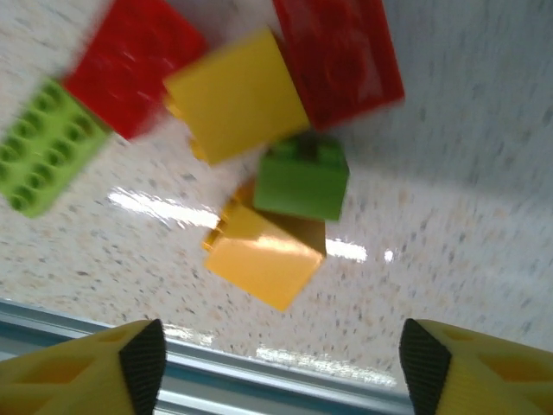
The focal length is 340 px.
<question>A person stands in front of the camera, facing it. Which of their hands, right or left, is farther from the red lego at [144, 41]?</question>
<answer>left</answer>
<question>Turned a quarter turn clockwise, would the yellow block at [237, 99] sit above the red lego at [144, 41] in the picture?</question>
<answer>no</answer>
